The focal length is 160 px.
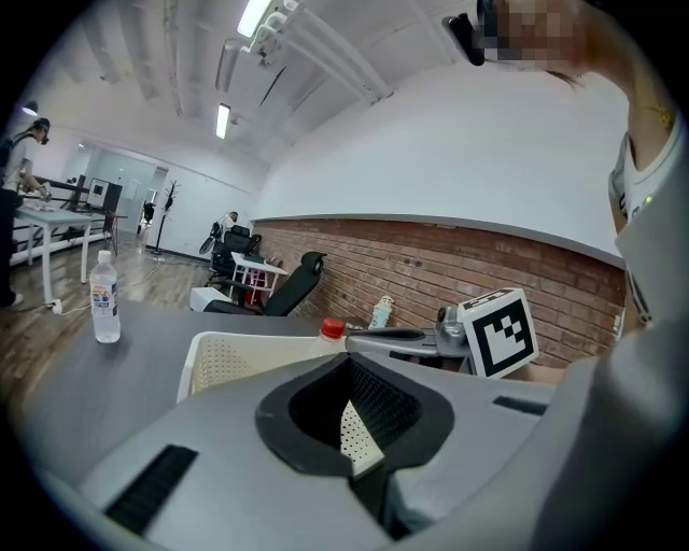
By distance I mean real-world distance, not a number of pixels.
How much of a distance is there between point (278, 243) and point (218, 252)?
45.84 inches

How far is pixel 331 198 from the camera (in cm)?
134.9

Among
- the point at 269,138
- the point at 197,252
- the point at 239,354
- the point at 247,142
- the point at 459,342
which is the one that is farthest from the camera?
the point at 197,252

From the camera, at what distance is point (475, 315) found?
0.109m

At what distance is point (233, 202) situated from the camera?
3.672m

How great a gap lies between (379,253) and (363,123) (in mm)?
1388

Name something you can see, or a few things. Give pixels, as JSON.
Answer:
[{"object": "water bottle", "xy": [104, 299]}]

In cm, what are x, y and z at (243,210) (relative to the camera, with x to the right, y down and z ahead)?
(-278.9, -174.2, 391.1)

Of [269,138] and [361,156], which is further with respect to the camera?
[269,138]

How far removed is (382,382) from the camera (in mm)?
72

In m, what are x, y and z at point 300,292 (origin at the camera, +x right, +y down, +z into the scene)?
(-0.296, 0.126, 1.066)

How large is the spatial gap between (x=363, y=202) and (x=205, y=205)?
4482 mm

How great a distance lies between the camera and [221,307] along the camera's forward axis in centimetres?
73.6

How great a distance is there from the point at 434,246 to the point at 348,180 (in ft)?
2.897

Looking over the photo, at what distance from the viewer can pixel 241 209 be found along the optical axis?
3861mm

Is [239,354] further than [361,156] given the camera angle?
No

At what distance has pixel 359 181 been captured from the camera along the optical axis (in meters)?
1.140

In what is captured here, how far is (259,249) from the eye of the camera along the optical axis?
3.062 m
